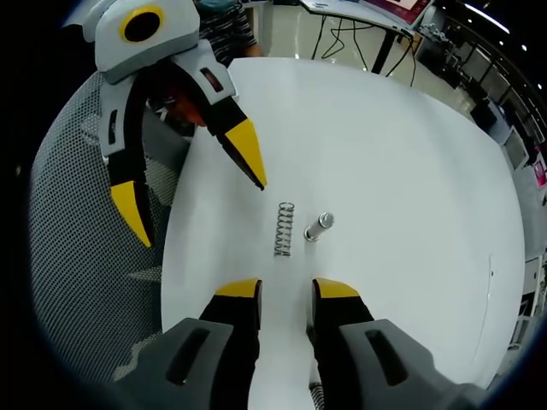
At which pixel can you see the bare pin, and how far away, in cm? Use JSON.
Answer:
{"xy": [318, 227], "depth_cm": 13.3}

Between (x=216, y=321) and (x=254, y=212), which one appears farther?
(x=254, y=212)

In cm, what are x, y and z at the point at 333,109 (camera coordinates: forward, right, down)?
(24.9, 8.4, -14.6)

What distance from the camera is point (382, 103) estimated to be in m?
0.267

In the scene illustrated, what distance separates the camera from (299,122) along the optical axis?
9.28 inches

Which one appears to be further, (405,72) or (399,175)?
(405,72)

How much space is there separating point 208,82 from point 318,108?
196 millimetres

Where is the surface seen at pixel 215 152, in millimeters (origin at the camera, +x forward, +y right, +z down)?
(216, -82, -65)

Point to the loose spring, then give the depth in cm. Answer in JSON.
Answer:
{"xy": [284, 229], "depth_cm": 18.2}

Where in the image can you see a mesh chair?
(69,257)

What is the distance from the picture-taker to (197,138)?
0.741 ft

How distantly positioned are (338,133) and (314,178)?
0.277ft

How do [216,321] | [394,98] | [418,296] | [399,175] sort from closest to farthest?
[216,321] → [418,296] → [399,175] → [394,98]

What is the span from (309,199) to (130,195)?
16.8 centimetres

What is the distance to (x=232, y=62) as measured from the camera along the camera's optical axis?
0.306 m

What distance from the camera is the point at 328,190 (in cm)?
20.0

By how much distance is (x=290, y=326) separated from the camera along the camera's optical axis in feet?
0.481

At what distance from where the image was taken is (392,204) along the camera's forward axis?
0.640 ft

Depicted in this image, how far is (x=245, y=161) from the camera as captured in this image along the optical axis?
0.114 m

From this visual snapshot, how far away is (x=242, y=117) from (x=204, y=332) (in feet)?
0.403
